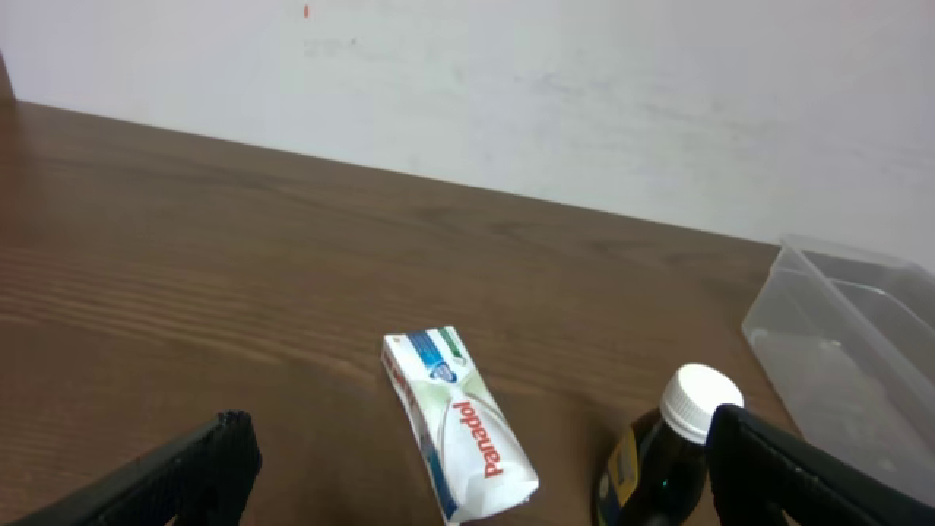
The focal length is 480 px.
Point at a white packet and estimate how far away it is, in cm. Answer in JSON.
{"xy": [456, 425], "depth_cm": 26.3}
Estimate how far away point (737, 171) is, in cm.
59.2
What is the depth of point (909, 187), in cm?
59.4
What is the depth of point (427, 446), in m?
0.265
